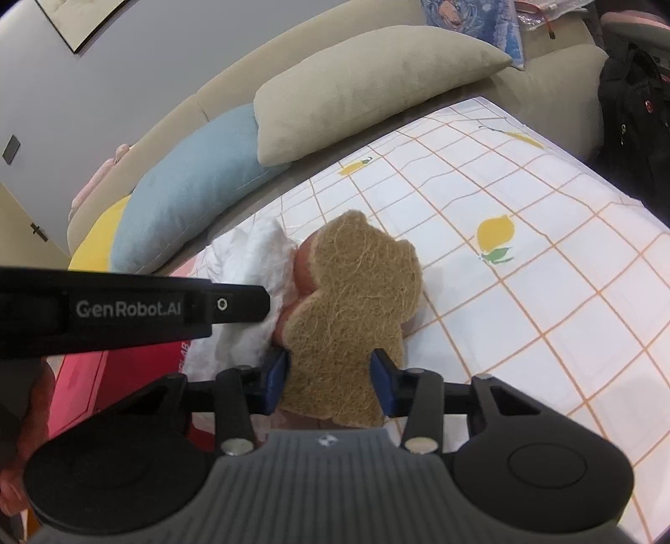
distant one of the white cloth at (247, 272), the surface at (484, 116): the surface at (484, 116)
front-most of the surface at (337, 410), the surface at (372, 121): the surface at (337, 410)
the surface at (401, 298) depth: 15.5cm
sensor-to-surface at (120, 378) distance: 14.1cm
